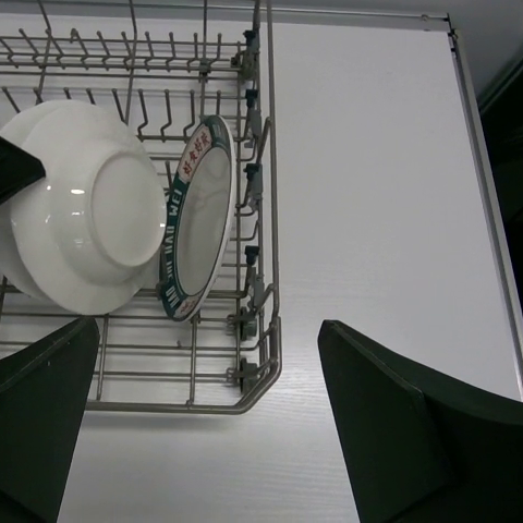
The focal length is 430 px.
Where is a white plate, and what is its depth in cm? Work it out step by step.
Location: (202, 195)
Edges: (187, 318), (212, 116)
Size in pixels = sqrt((212 - 187)**2 + (318 - 116)**2) = 204 px
Actual size ~ 17.7 cm
Depth = focal length * actual size / size in pixels = 430 * 17.7 / 204 = 37.3 cm
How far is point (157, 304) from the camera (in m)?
0.456
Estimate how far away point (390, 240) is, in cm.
49.9
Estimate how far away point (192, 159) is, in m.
0.427
